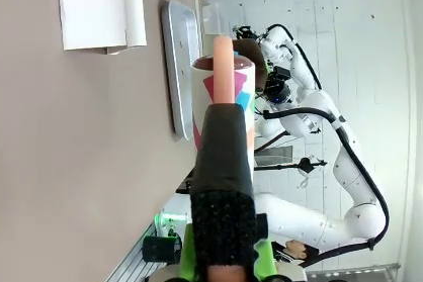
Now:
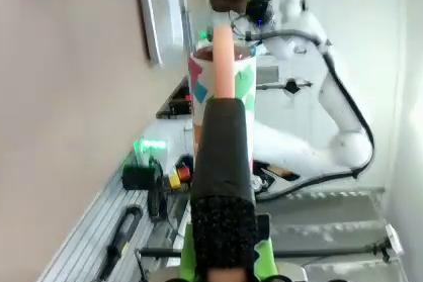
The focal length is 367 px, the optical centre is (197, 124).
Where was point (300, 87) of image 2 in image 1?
[314, 166]
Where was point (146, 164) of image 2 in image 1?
[165, 236]
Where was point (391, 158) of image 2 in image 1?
[404, 235]
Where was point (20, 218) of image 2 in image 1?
[56, 265]
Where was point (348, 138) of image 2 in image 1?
[363, 210]
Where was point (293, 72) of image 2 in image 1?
[307, 152]
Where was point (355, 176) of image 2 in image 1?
[371, 247]
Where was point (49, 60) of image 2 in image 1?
[89, 120]
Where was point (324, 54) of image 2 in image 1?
[338, 129]
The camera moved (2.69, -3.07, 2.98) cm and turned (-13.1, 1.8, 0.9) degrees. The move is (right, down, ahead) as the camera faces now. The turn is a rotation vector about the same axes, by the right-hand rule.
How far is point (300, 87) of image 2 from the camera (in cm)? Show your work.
In image 1: (314, 166)
Lens distortion: too large to triangulate
Depth by eye ≈ 261.7 cm
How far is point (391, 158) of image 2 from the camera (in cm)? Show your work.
In image 1: (404, 235)
Lens distortion: too large to triangulate
Depth by eye ≈ 393.0 cm
